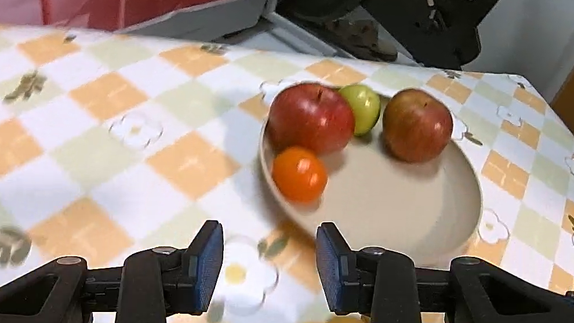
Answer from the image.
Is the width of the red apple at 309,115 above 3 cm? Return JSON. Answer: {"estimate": true}
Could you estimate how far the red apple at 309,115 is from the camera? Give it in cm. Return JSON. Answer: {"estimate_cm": 32.2}
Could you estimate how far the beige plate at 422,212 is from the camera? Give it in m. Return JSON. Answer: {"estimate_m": 0.341}
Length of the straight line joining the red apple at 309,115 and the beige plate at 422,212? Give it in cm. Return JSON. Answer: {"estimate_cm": 12.7}
